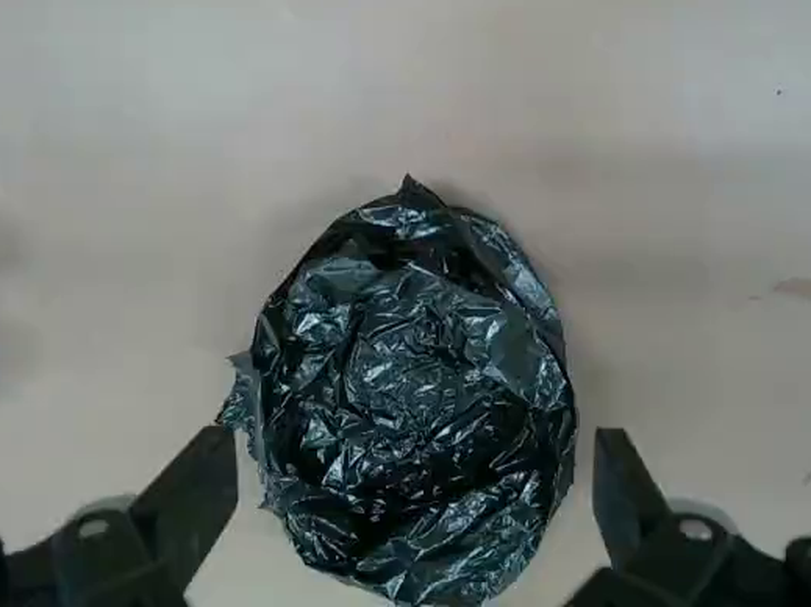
The remaining forward travel before the fingers are even with the black bag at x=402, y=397 is 41.6 cm.
